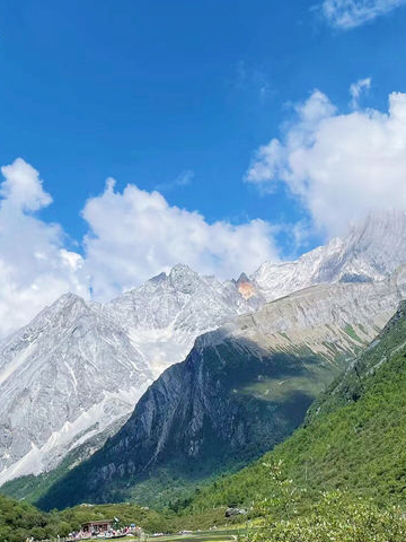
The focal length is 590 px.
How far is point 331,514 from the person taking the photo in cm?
1986

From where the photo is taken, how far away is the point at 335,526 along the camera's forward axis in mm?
19035

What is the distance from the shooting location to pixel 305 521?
19.3 metres

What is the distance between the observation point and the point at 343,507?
2027 cm

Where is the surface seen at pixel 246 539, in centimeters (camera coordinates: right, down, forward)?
(153, 947, 1974)

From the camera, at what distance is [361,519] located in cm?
1909

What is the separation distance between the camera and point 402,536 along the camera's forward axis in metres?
21.2

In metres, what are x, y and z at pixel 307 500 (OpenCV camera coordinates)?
(4.65, 10.35, 25.08)

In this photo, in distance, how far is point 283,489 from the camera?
19.6 meters

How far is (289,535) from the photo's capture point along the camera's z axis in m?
18.4

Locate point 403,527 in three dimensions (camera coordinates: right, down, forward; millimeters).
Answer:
(7811, 10131, 21706)

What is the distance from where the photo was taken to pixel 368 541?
18451 mm
